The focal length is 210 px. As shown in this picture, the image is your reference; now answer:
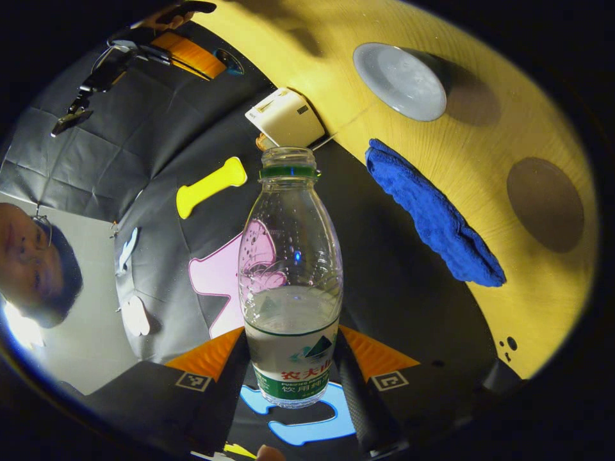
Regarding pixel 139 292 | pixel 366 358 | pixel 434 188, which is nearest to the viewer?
pixel 366 358

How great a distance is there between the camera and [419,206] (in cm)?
35.8

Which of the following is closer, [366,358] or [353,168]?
[366,358]

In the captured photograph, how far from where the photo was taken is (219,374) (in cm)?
6.9

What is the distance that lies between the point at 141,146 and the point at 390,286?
0.935 m

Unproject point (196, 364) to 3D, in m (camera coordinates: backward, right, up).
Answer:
(-0.073, -0.055, -0.080)

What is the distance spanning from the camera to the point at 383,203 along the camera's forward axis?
451mm

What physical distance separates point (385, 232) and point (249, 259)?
38.7 cm

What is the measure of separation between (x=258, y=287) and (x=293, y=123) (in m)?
0.517

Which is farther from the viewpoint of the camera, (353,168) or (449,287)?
(353,168)

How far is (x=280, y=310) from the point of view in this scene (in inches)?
3.78

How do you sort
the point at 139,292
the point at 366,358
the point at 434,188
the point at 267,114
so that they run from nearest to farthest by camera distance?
the point at 366,358 < the point at 434,188 < the point at 267,114 < the point at 139,292

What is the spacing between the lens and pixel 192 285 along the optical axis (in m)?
0.494

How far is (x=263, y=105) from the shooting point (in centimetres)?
42.8

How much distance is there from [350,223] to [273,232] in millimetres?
381

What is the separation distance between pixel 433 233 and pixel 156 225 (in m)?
0.855

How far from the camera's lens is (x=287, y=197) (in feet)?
0.335

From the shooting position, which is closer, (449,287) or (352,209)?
(449,287)

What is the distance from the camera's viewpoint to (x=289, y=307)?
0.316 ft

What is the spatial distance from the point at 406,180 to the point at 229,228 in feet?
1.420

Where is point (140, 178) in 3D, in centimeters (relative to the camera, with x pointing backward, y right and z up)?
(-64.9, -71.8, 26.4)

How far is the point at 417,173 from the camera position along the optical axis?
0.307 meters

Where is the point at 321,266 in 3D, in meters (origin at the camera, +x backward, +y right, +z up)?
(-0.102, 0.007, -0.021)
